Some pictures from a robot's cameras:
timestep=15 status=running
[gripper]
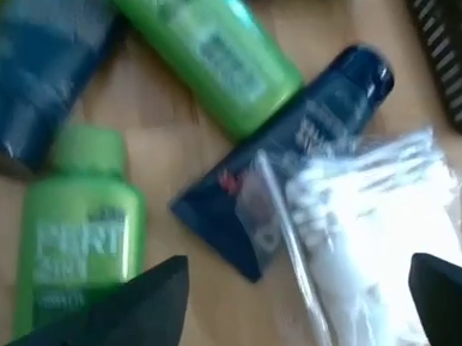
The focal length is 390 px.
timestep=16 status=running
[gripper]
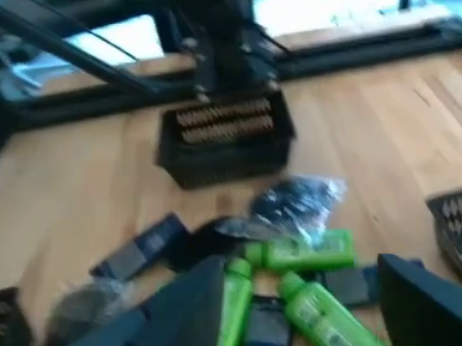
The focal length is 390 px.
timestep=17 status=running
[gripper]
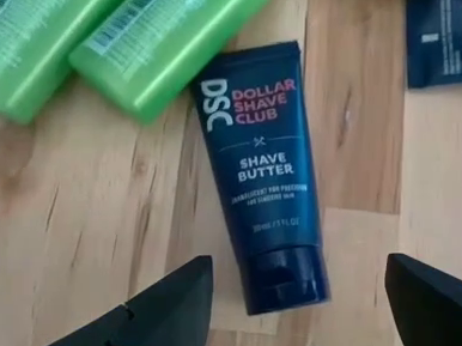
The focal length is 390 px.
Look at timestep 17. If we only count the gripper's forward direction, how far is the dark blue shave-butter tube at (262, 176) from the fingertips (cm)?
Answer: 2.9
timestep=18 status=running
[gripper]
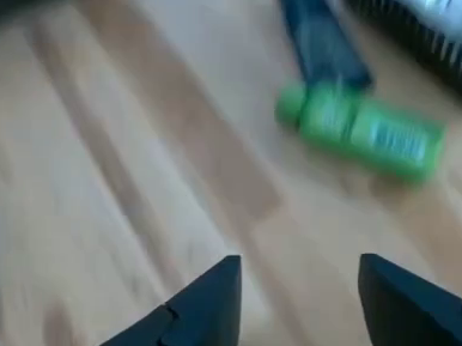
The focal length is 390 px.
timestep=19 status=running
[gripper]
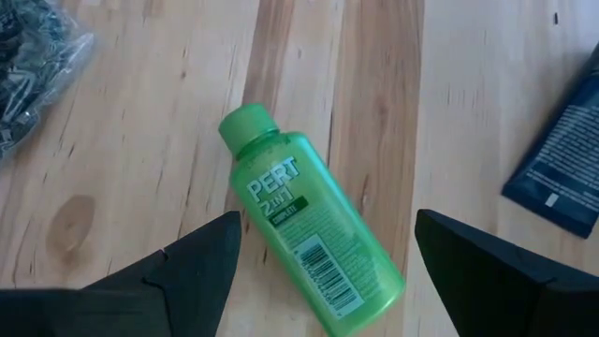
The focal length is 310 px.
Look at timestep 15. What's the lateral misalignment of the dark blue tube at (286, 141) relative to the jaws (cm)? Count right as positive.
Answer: -0.4
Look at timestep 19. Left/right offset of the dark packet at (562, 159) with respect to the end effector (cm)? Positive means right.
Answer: 10.9
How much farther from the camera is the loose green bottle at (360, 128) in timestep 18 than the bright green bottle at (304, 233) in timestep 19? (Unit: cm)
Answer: 10.5
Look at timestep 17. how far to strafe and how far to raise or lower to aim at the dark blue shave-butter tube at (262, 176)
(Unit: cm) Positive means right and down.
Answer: -1.3, -1.8
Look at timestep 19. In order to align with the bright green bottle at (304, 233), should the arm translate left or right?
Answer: left
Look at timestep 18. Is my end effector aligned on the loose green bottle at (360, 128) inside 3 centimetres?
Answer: no
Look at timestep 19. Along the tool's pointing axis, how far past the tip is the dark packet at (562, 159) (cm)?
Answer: 3.8
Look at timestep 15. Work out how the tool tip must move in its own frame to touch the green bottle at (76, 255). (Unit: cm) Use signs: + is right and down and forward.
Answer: -6.7, -0.1, 0.5
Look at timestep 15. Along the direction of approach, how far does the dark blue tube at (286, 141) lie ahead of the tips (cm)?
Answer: 5.2
